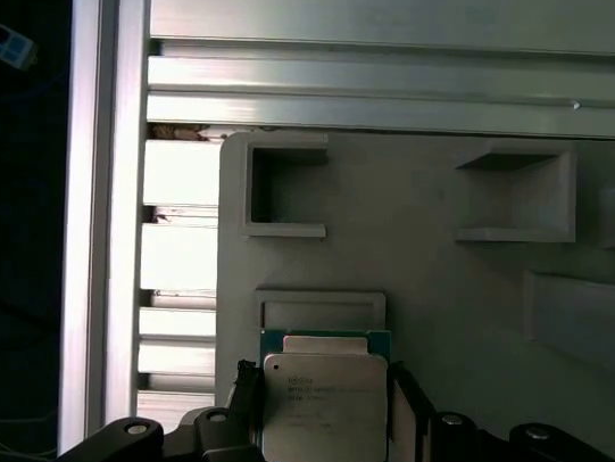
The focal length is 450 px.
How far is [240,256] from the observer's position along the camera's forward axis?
205 millimetres

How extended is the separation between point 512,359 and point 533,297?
1.18 inches

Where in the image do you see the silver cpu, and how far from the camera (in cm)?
(324, 412), 15.1 cm

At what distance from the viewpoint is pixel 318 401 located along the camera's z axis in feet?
0.495

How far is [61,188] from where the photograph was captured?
1.034 metres

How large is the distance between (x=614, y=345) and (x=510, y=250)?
64mm

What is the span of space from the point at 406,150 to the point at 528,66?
7.3 centimetres

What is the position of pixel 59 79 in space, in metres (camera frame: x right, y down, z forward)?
(-0.581, -0.356, 1.036)

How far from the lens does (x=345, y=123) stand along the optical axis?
0.700ft

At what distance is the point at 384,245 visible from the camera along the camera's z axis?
206 millimetres

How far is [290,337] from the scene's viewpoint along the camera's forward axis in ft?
0.511

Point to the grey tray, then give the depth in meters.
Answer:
(448, 293), 0.206 meters

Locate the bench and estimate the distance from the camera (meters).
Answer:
(393, 19), 0.213 meters

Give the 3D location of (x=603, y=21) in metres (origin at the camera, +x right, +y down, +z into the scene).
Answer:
(0.140, -0.099, 0.214)

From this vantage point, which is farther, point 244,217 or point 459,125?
point 459,125

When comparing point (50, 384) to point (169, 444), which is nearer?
point (169, 444)

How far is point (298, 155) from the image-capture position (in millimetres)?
183

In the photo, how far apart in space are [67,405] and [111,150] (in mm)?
123

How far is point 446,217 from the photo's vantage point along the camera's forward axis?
0.676ft
